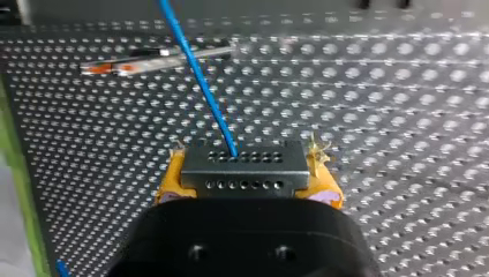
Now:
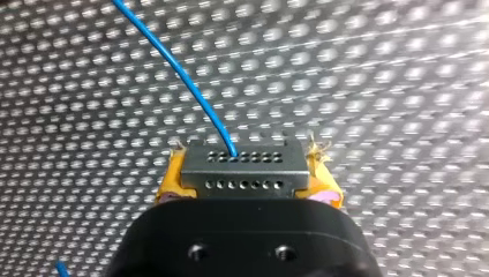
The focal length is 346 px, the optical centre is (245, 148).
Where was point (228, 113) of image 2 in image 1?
hidden
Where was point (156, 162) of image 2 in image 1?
hidden
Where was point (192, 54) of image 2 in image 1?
hidden
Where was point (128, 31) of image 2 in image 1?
hidden
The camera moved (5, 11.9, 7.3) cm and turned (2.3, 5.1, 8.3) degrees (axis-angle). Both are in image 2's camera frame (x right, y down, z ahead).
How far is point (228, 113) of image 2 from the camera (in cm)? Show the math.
Match in image 1: hidden, so can't triangulate
Depth by eye ≈ 30.5 cm
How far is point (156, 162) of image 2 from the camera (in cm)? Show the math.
Match in image 1: hidden, so can't triangulate
Depth by eye ≈ 34.5 cm
